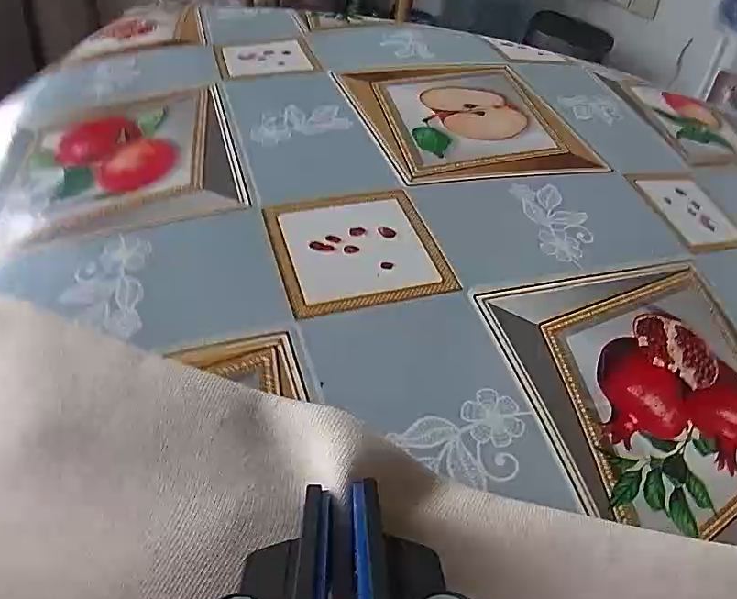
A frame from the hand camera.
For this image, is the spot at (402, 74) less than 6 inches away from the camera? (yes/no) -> No.
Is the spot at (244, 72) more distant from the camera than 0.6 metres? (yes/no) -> No.
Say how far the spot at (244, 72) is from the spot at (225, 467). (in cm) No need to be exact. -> 30 centimetres.
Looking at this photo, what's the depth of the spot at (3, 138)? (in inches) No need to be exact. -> 11 inches.
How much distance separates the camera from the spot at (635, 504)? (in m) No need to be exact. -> 0.17 metres.
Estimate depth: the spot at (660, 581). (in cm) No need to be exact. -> 12 centimetres.
